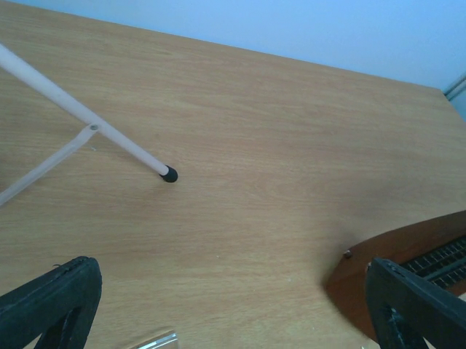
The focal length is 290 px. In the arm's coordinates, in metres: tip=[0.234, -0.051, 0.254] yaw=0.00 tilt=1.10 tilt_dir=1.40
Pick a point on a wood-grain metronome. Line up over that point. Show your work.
Wood-grain metronome: at (429, 247)
Spot straight below the gripper: (156, 338)
Gap right in the image ≈ 0.257 m
Gap up in the image ≈ 0.084 m
Image right, in the arm's axes = (cos(yaw), sin(yaw)) = (cos(0.00), sin(0.00)) = (1.000, 0.000)
Image up, in the arm's axes = (-sin(yaw), cos(yaw)) = (0.000, 1.000)
Move = gap right * image right + gap up * image up = 0.257 * (1.000, 0.000) + 0.084 * (0.000, 1.000) = (0.257, 0.084) m
Target = tip + move = (0.234, -0.051) + (0.257, 0.084) = (0.491, 0.033) m
Length of the move = sqrt(0.257^2 + 0.084^2) = 0.270 m
Lined up before the move (within 0.02 m)? 0.270 >= 0.02, so no
